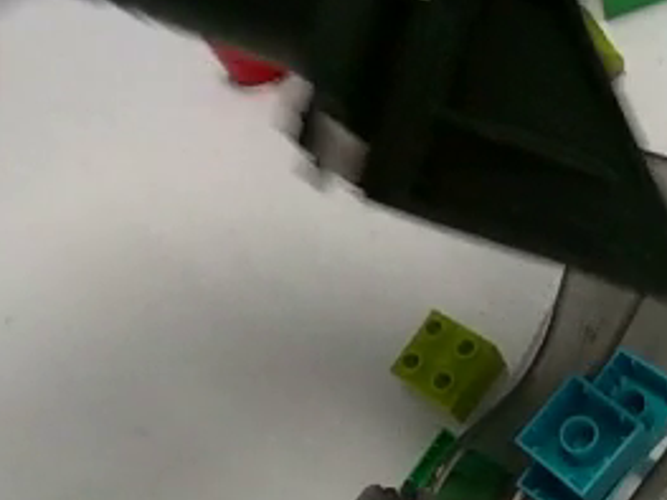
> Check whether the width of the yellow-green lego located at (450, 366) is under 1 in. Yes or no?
no
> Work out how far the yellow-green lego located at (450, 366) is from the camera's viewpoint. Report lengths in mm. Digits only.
389
